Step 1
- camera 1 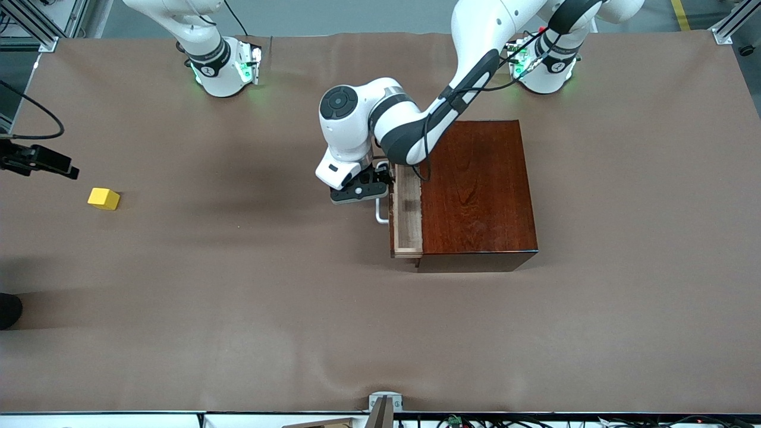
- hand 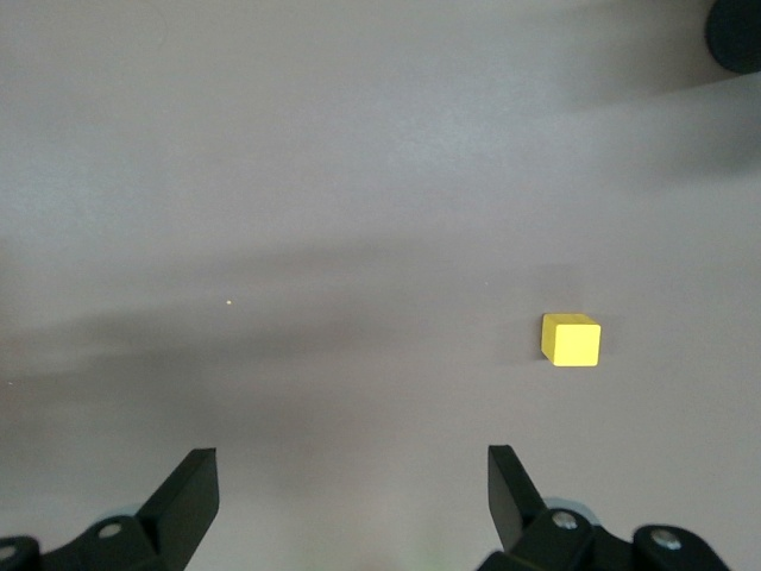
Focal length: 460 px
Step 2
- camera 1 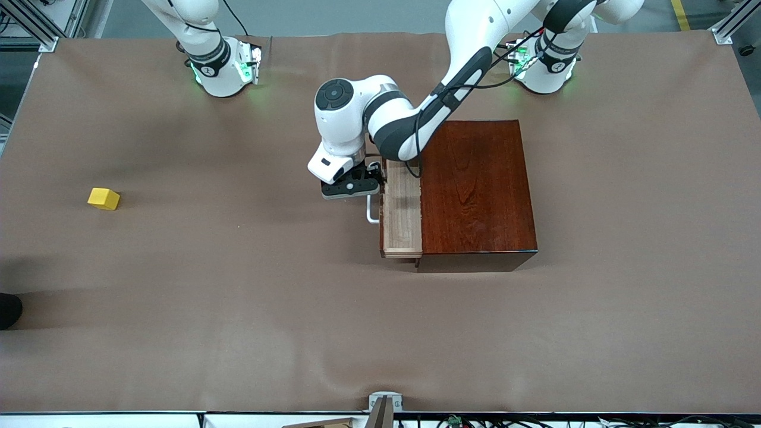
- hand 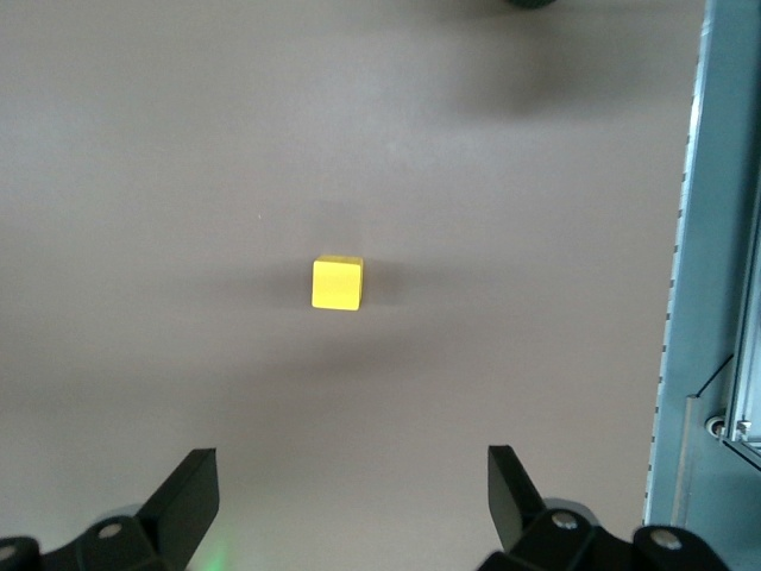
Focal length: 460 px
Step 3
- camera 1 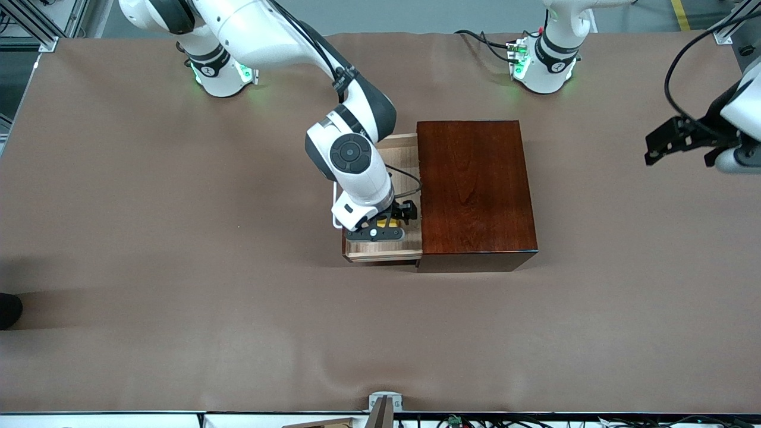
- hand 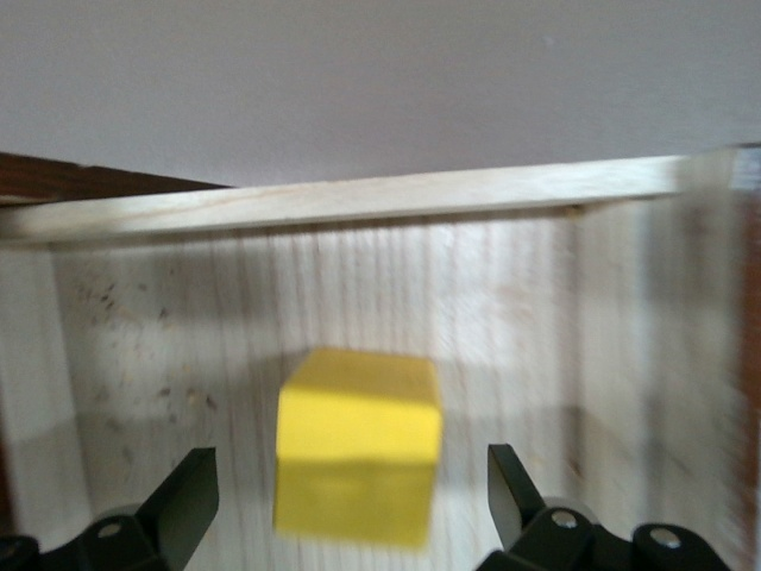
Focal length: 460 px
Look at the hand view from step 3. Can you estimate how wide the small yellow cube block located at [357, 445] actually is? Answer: The small yellow cube block located at [357, 445]: about 0.054 m.
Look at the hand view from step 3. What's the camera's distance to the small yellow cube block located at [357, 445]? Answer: Estimated at 0.150 m.
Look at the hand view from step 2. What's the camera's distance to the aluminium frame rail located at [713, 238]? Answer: About 0.508 m.
